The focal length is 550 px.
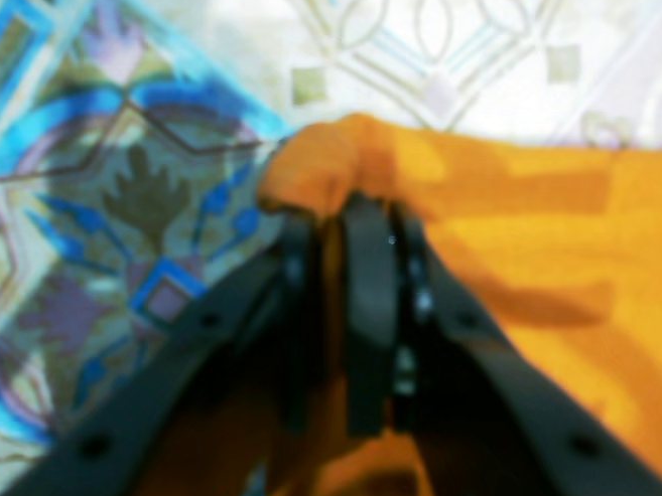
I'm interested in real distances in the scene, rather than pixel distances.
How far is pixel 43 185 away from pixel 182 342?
0.173ft

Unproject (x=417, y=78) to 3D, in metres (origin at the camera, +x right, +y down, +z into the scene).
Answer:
(0.018, -0.035, 0.116)

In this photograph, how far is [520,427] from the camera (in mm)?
65

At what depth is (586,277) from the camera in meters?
0.121

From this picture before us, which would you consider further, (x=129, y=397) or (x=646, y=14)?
(x=646, y=14)

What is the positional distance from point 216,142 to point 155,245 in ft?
0.083

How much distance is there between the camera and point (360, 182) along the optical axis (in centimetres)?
11.5

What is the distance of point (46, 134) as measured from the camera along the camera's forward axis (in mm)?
111

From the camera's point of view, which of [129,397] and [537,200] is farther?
[537,200]

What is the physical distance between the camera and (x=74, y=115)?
111mm

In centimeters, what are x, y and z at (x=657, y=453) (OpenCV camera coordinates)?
(8.4, 5.3, 13.4)

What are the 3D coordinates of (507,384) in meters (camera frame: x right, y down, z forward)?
(0.024, 0.019, 0.072)

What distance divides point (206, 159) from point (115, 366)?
0.050 m

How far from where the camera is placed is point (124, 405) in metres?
0.072

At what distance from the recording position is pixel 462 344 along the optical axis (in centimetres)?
8.1

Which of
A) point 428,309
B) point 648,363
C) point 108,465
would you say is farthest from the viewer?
point 648,363

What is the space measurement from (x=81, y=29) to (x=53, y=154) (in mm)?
25

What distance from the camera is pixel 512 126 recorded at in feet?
0.394

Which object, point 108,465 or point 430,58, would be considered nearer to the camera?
point 108,465

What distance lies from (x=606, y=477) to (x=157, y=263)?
0.093 metres

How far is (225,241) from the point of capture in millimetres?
119

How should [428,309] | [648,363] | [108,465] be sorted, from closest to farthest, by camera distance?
[108,465], [428,309], [648,363]

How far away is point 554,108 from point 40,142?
4.23 inches
